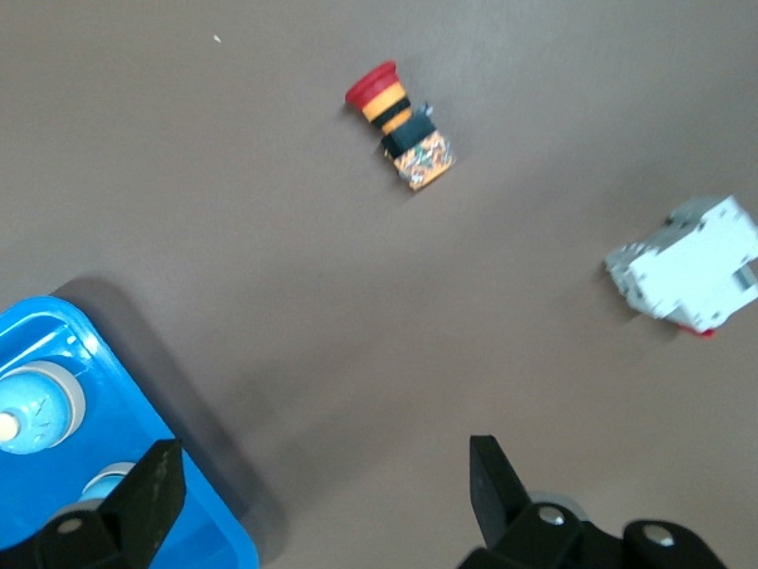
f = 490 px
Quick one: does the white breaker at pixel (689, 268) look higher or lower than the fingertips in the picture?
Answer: higher
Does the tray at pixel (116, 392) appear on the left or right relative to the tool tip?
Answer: left
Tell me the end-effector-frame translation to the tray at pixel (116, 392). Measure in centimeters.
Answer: left by 16.9 cm, down by 5.6 cm, forward by 19.8 cm
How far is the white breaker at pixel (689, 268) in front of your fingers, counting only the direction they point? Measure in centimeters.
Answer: 14.6 cm
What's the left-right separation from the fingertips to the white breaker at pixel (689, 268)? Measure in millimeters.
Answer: right by 222 mm
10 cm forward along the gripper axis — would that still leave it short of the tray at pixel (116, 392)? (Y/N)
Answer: Y
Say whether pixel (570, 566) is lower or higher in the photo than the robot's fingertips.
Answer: lower
